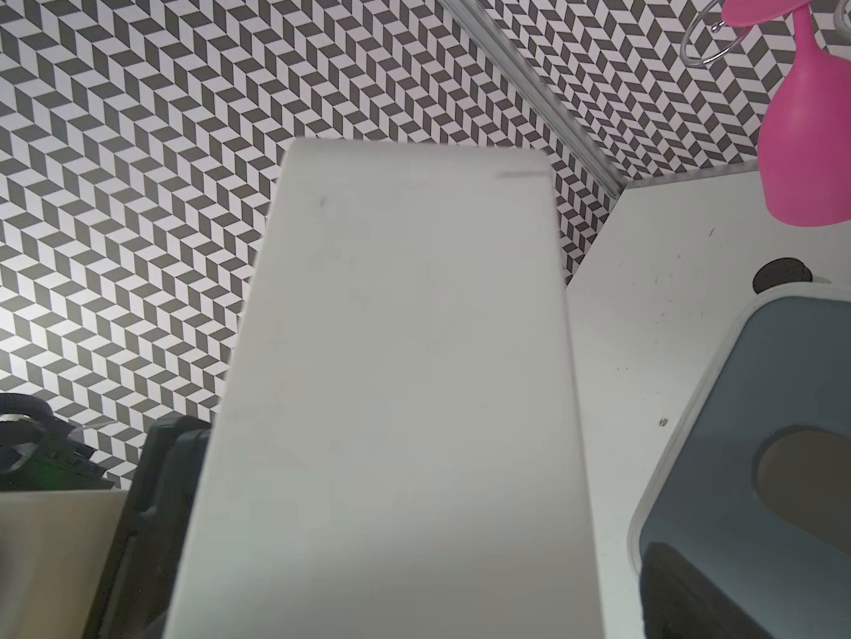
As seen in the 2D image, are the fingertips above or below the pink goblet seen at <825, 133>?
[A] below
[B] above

[A] below

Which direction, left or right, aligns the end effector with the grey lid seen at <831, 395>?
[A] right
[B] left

[A] right

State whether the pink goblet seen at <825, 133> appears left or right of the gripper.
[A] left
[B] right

[B] right

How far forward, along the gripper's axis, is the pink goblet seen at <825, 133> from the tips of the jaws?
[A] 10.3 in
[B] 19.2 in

[A] 10.3 in

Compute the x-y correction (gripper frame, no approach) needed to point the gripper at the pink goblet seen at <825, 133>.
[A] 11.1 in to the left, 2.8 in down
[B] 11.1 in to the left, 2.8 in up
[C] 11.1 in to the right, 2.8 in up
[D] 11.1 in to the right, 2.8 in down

[C] 11.1 in to the right, 2.8 in up

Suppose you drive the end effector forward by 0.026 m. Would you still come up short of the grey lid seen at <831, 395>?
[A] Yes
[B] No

[A] Yes

